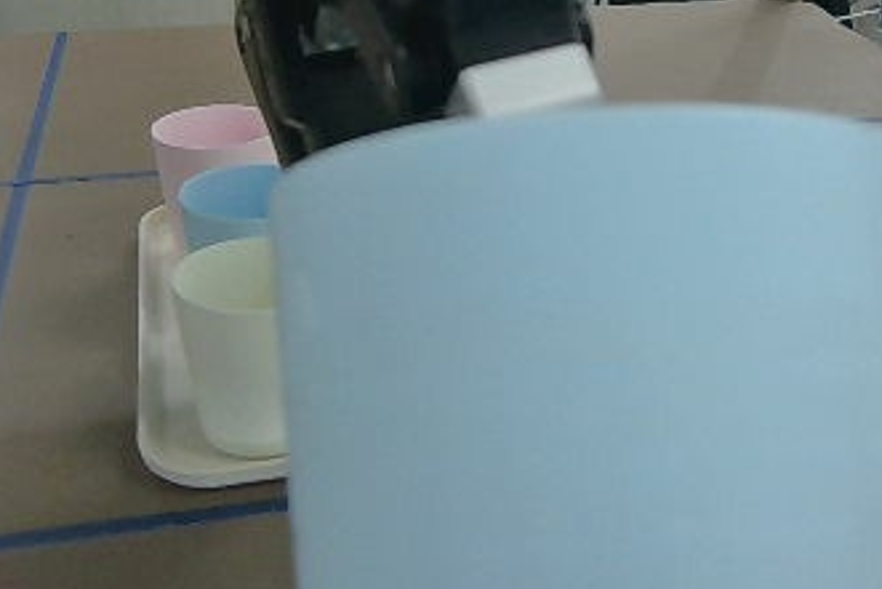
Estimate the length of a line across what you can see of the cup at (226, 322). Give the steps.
True size ≈ 10.2 cm
Edges: (221, 242), (235, 455)
Size in pixels = √((235 − 221)² + (455 − 242)²) = 213 px
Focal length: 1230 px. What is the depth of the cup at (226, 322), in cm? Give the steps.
Distance = focal length × true size ÷ size in pixels = 1230 × 10.2 ÷ 213 = 58.9 cm
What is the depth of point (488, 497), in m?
0.128
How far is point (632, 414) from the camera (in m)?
0.126
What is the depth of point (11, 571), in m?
0.500
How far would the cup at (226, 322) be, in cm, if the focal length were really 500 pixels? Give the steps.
Distance = focal length × true size ÷ size in pixels = 500 × 10.2 ÷ 213 = 23.9 cm
